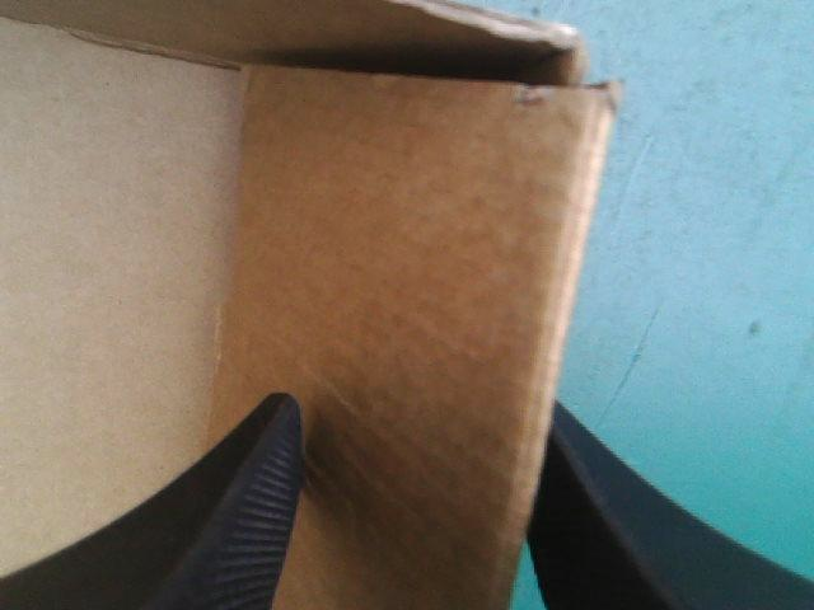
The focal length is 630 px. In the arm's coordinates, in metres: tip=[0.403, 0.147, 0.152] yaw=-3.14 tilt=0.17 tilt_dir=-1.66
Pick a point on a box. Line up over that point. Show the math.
Box: at (244, 139)
Where the gripper would land: (412, 440)
Offset right in the picture ≈ -0.043 m
Offset up in the picture ≈ 0.057 m
Picture right, in the arm's axes = (cos(yaw), sin(yaw)) = (cos(-3.14), sin(-3.14)) = (-1.000, -0.002)
Picture up, in the arm's axes = (-sin(yaw), cos(yaw)) = (0.002, -1.000)
Move = offset right * picture right + offset up * picture up = -0.043 * (-1.000, -0.002) + 0.057 * (0.002, -1.000) = (0.043, -0.057) m
New position = tip + move = (0.403, 0.147) + (0.043, -0.057) = (0.446, 0.090) m
Distance to move = sqrt(0.043^2 + (-0.057)^2) = 0.071 m
Lined up before moving (within 0.02 m)? 0.071 >= 0.02, so no
